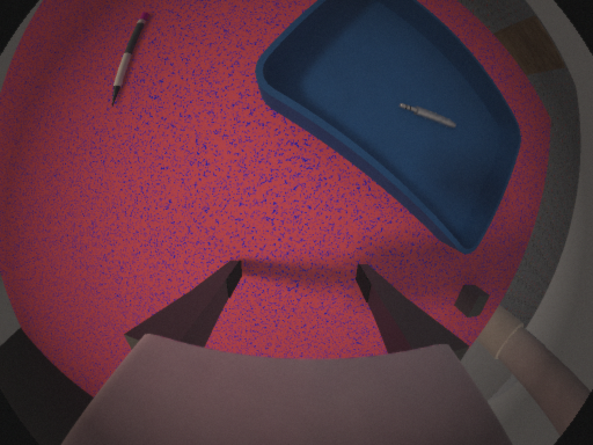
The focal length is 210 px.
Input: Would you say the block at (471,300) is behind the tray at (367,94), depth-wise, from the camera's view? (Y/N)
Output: Y
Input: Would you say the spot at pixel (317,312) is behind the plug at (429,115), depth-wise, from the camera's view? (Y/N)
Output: Y
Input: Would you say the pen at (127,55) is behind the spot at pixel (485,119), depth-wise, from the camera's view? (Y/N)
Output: N
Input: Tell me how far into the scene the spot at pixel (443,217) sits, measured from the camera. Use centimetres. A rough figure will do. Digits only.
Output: 14
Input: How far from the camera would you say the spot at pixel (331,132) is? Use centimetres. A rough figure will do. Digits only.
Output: 10
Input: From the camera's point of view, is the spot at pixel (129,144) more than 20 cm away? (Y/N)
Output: N
